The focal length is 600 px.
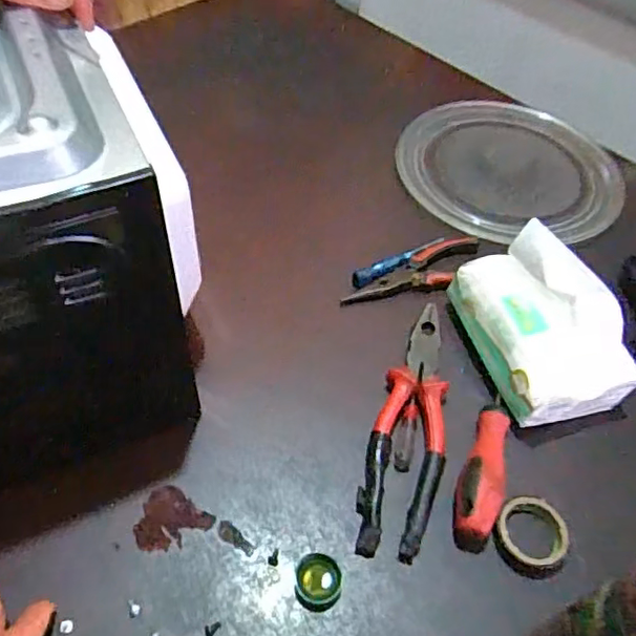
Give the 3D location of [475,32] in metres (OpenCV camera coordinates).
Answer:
(0.342, -0.619, 1.304)

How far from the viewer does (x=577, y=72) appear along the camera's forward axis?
124.2 cm

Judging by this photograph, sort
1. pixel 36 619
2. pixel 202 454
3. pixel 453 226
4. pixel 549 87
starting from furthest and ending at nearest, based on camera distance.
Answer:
1. pixel 549 87
2. pixel 453 226
3. pixel 202 454
4. pixel 36 619

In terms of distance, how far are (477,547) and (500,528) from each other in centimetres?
2.1

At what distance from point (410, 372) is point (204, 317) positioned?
18.8cm

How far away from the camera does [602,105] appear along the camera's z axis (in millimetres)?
1241

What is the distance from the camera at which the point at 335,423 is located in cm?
49.1

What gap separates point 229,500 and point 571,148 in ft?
1.951

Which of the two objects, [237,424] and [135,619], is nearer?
[135,619]

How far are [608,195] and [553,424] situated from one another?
32.4 cm

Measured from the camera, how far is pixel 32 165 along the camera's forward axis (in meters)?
0.277

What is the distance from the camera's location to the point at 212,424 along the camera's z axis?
18.97 inches

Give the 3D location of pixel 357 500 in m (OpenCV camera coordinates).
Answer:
(0.028, 0.132, 0.439)

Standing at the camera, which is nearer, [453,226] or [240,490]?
[240,490]

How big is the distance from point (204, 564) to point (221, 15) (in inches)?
30.73

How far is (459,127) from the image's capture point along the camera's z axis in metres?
0.743

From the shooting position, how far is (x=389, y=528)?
43.7 centimetres

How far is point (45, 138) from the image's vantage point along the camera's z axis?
0.922 ft

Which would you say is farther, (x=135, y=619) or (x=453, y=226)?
(x=453, y=226)

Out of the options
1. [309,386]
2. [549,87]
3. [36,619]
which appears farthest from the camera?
[549,87]

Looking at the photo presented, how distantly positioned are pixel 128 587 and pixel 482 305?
343 millimetres

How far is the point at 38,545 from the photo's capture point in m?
0.411

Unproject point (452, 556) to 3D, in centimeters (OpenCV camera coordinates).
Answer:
(9.5, 16.8, 42.7)
